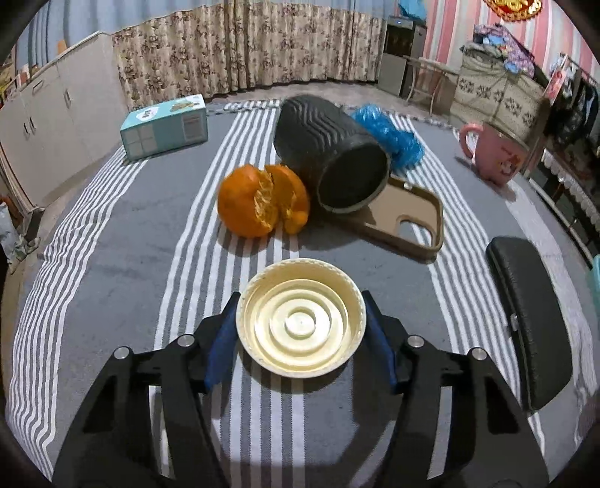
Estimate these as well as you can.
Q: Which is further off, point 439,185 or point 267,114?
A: point 267,114
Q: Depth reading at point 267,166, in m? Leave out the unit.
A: 0.140
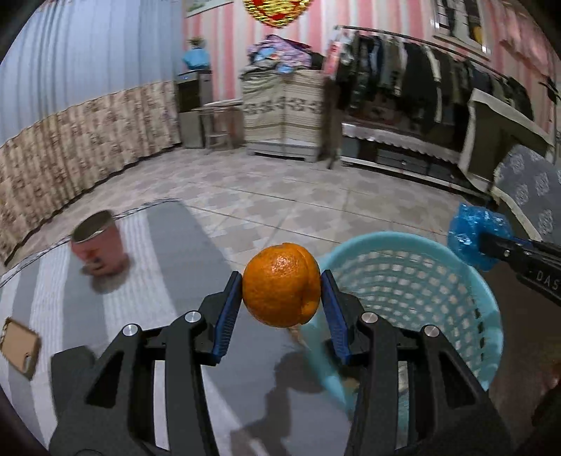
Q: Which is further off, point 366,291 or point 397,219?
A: point 397,219
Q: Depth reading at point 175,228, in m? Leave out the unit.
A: 0.312
